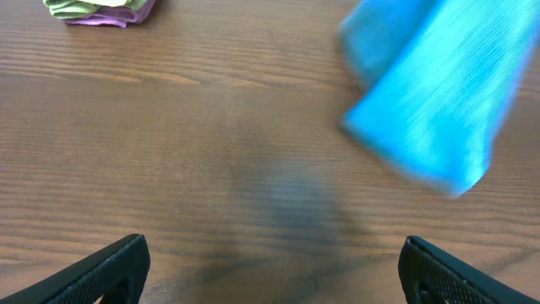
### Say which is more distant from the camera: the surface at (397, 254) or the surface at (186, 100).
surface at (186, 100)

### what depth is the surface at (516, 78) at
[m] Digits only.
0.357

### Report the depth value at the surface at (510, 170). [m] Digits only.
0.266

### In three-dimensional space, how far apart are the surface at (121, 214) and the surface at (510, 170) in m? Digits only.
0.353

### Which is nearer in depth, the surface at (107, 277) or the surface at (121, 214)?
surface at (107, 277)

